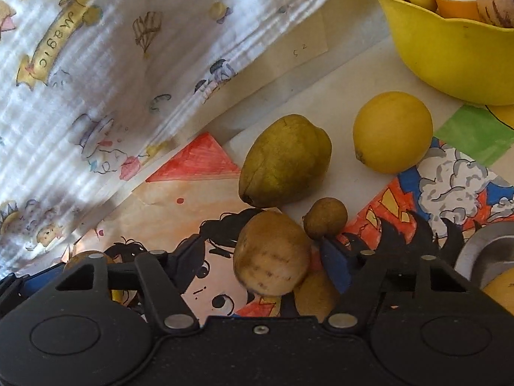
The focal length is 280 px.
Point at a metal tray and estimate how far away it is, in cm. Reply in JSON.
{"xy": [489, 245], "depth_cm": 11.7}
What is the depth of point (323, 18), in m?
0.248
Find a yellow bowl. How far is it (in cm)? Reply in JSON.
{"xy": [474, 61], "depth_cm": 14.3}
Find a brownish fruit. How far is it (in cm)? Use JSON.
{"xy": [271, 255], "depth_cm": 13.8}
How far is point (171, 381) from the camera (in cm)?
3.6
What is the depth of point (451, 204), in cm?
15.5
